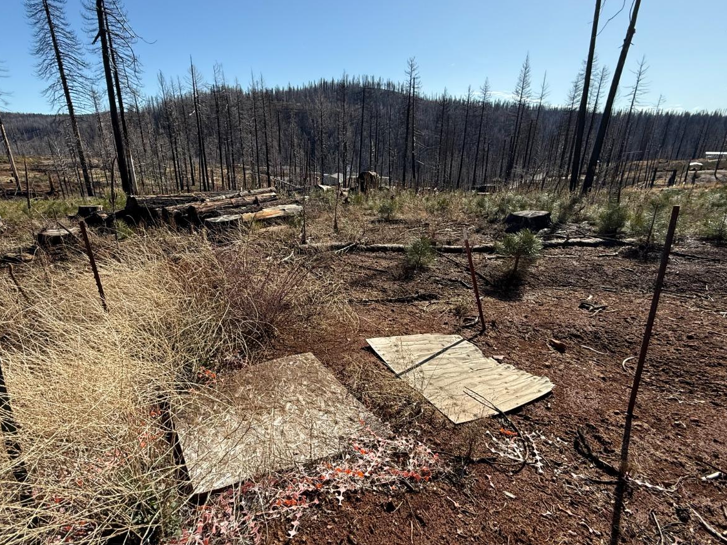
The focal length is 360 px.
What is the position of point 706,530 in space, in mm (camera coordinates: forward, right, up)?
(1924, 1636, -1246)

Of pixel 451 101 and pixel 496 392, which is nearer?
pixel 496 392

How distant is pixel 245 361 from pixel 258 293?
752 millimetres

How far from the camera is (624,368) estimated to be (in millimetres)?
3365

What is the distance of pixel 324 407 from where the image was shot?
2493 mm

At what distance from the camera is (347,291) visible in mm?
4855

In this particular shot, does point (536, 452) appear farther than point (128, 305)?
No

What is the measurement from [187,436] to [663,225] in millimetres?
8849

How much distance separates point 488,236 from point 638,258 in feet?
8.73

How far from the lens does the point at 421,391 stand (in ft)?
9.17

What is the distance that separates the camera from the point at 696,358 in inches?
136

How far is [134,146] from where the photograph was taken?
37.3 m

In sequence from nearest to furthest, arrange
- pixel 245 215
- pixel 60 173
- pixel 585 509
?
pixel 585 509 → pixel 245 215 → pixel 60 173

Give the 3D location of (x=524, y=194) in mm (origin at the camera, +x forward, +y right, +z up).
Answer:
(12221, 5125, 2548)

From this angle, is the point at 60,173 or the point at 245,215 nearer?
the point at 245,215

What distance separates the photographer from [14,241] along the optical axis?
6296 mm

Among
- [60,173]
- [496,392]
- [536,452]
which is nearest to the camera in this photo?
[536,452]

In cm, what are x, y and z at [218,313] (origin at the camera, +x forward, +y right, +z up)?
(323, -139, -39)

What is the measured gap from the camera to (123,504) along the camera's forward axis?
148 centimetres

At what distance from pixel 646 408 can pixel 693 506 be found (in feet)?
2.96

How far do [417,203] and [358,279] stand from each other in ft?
22.7

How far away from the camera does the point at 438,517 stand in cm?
184

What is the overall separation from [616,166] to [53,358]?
1905cm
